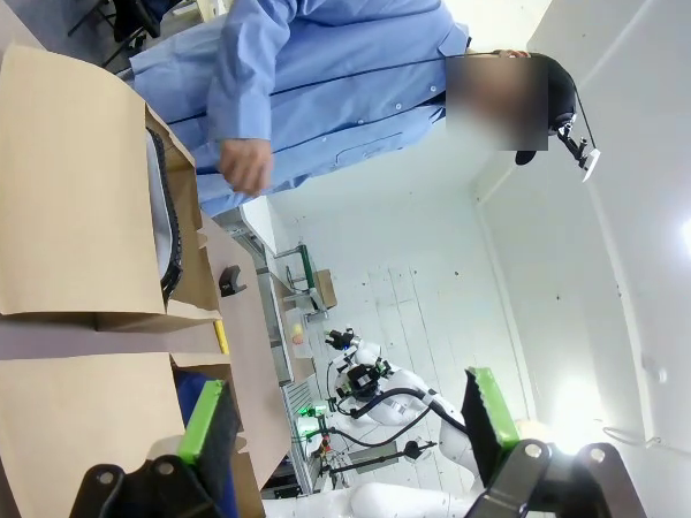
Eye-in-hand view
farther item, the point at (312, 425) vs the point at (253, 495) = the point at (312, 425)
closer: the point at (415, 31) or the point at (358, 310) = the point at (415, 31)
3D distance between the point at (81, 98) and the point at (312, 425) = 2.035 m
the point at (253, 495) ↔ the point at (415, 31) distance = 0.749 m
